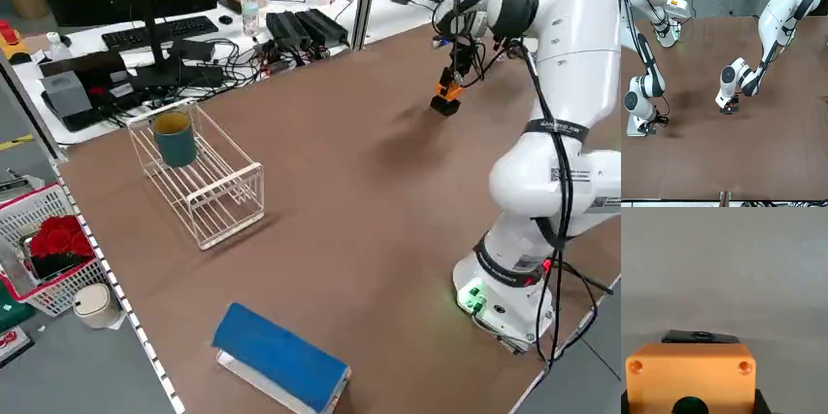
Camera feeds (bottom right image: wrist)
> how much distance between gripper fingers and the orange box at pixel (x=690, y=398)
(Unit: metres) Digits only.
0.030
